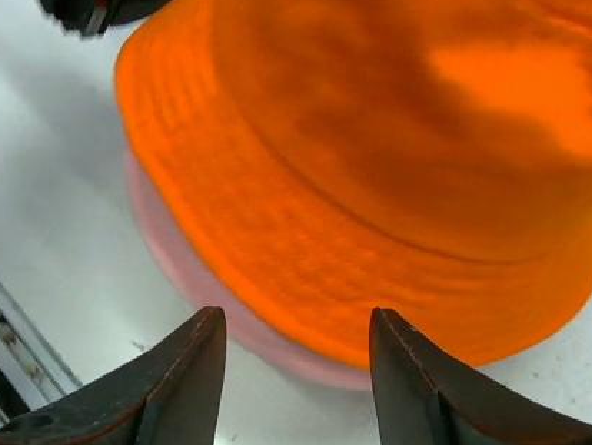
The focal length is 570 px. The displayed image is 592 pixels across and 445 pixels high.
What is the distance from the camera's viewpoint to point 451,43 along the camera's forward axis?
0.472 ft

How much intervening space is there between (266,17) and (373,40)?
39 mm

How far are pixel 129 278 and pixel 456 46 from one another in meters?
0.25

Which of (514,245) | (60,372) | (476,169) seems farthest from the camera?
(60,372)

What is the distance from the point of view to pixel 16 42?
1.398ft

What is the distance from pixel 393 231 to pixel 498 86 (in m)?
0.06

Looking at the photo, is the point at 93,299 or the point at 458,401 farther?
the point at 93,299

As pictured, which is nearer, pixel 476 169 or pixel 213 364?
pixel 213 364

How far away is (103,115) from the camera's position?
0.40 m

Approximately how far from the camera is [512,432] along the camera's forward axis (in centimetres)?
6.5

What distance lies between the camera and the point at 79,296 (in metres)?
0.33

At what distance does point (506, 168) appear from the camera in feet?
0.51

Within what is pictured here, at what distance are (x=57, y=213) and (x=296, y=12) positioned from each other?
252 millimetres

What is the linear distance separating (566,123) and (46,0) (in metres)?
0.24

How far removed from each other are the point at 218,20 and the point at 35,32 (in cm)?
30.3

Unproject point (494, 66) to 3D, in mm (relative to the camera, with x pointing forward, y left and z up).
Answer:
(145, -51, 40)

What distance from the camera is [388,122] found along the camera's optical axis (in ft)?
0.52

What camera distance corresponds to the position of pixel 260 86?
0.18 metres

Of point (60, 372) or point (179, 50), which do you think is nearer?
point (179, 50)

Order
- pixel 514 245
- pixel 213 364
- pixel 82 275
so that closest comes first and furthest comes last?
1. pixel 213 364
2. pixel 514 245
3. pixel 82 275

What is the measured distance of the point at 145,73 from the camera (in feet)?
0.70

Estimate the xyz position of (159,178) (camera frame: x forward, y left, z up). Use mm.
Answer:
(207, 50, 16)

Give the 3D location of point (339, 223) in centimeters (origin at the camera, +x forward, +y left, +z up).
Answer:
(18.5, -1.4, -0.1)
